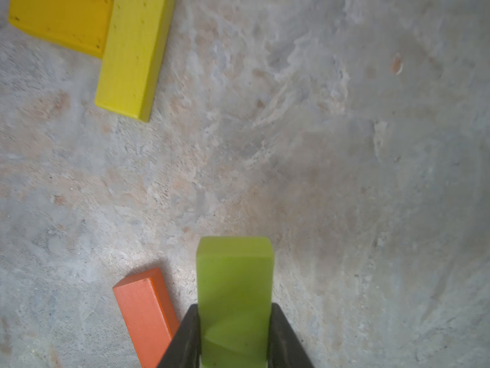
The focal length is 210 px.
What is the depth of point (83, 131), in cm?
14.4
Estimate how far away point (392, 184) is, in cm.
14.2
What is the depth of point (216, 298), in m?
0.083
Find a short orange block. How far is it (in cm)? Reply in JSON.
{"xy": [140, 292], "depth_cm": 13.9}
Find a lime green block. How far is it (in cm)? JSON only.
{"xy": [234, 259], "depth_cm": 7.9}
